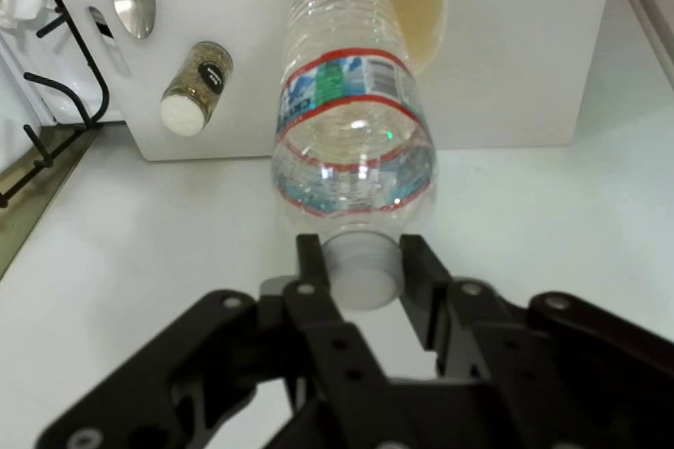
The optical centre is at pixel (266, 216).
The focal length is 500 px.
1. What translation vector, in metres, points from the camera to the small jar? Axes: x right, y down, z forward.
(-0.061, -0.099, 0.405)
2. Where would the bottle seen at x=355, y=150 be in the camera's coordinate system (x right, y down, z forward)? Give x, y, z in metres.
(0.032, -0.023, 0.180)
